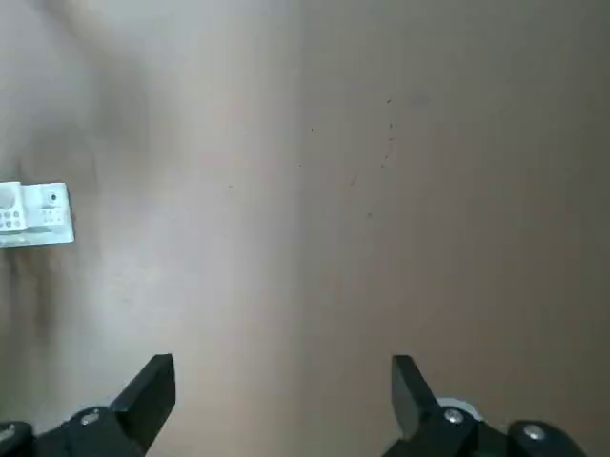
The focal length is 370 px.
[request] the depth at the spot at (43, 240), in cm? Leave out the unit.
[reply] 61.8
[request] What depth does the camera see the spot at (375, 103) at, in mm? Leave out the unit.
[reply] 564
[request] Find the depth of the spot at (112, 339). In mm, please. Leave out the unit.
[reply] 640
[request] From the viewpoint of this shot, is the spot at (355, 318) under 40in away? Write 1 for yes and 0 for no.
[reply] 1
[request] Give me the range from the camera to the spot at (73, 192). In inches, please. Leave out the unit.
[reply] 24.1
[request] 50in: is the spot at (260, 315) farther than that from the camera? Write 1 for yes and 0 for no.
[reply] 0
